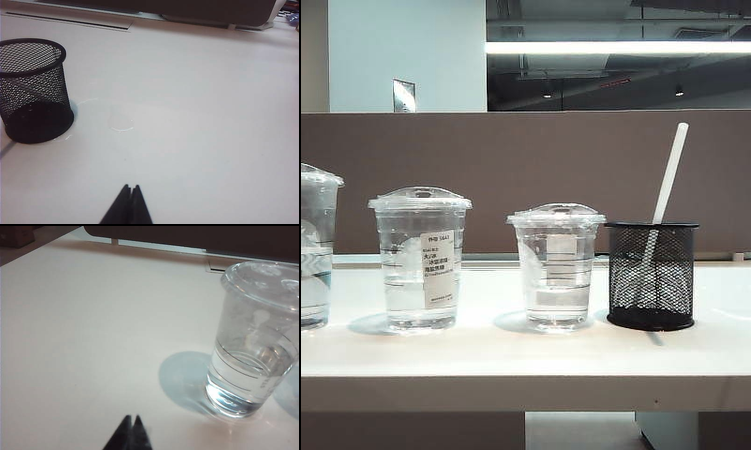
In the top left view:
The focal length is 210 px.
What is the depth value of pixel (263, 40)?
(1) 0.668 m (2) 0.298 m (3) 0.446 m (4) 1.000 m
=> (1)
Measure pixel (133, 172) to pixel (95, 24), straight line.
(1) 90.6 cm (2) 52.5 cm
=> (2)
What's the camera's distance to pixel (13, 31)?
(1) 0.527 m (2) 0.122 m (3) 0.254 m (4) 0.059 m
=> (1)
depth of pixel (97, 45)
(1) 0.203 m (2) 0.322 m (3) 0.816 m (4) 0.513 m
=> (4)
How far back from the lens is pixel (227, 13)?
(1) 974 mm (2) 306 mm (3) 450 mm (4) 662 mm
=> (4)
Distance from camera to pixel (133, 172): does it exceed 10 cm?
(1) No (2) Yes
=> (2)
